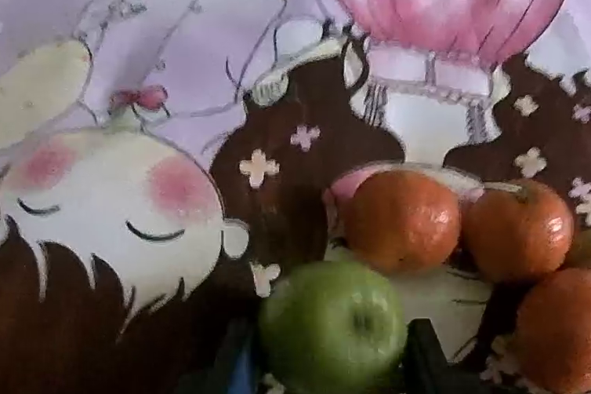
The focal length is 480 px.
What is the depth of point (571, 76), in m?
0.217
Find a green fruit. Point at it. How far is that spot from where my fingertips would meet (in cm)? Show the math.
Where the fingertips would meet: at (325, 335), depth ≈ 13.1 cm
Green fruit: at (333, 330), depth ≈ 10.9 cm
Forward = object depth - fingertip depth = 10.9 - 13.1 = -2.2 cm
Right of the fingertips ≈ 0.2 cm
Down from the fingertips ≈ -0.7 cm
Straight-line distance = sqrt(forward^2 + right^2 + down^2) = sqrt((-2.2)^2 + 0.2^2 + (-0.7)^2) = 2.3 cm
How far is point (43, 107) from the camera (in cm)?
18.1
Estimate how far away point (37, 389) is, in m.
0.132
